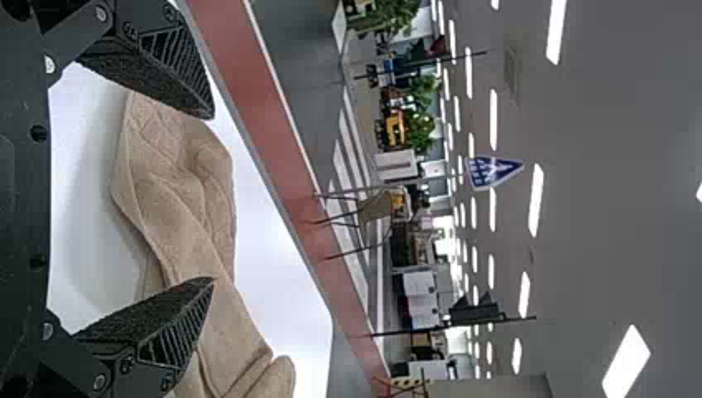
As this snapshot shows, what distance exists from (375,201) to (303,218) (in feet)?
2.778

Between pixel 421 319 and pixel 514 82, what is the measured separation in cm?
581.2

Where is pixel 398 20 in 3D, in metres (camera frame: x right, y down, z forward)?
(1.082, -4.068, 8.219)

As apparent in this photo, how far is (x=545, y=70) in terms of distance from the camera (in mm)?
4146

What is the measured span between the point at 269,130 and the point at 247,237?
233.4 cm

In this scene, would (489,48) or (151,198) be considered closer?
(151,198)

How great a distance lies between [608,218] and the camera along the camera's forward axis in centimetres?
332.5

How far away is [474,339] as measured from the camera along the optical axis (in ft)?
26.874

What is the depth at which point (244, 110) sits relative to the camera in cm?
239.0

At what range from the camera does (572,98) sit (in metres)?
3.627

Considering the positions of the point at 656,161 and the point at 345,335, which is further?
the point at 345,335

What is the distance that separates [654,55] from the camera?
2.400 metres

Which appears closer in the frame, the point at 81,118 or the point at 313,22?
the point at 81,118

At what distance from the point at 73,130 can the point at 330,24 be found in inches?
254.16

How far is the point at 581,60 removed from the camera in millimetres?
3311

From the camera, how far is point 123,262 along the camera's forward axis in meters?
0.315

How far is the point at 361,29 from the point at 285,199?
6482 millimetres

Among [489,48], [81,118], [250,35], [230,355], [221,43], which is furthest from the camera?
[489,48]

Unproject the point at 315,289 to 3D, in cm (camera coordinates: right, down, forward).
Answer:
(-7.8, 20.0, 78.2)

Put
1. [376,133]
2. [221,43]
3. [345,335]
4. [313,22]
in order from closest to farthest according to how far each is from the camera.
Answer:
[221,43] → [345,335] → [313,22] → [376,133]

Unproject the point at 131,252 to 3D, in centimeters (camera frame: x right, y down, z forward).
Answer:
(-19.9, 5.0, 32.3)

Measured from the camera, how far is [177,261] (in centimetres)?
31.8

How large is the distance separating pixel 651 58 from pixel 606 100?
0.625 m
